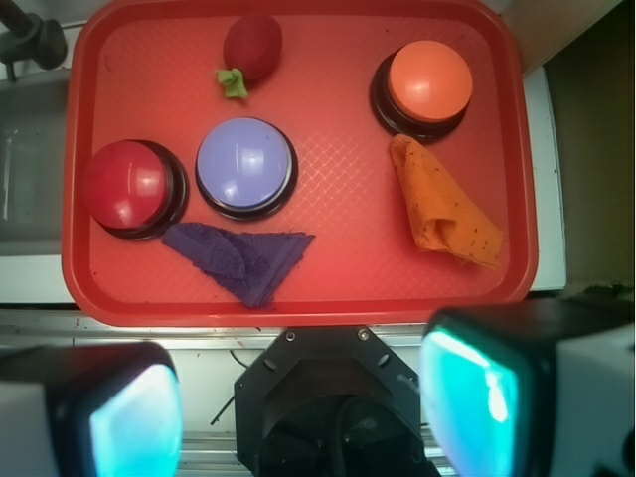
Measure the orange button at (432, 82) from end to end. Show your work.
Real span ≈ 7.2 cm
Edge pixels: (391, 62), (468, 101)
Span in pixels = √((468 - 391)² + (101 - 62)²) = 86 px
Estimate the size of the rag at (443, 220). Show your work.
Real span ≈ 11.2 cm
Edge pixels: (393, 165), (485, 266)
Span in pixels = √((485 - 393)² + (266 - 165)²) = 137 px
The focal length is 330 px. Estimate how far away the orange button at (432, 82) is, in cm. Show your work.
Distance from the camera = focal length · real span / span in pixels = 330 · 7.2 / 86 = 27.6 cm
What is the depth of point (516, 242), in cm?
28.7
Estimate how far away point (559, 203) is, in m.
0.299
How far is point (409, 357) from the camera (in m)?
0.289
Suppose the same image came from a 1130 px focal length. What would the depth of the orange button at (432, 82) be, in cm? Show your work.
Distance from the camera = focal length · real span / span in pixels = 1130 · 7.2 / 86 = 94.6 cm
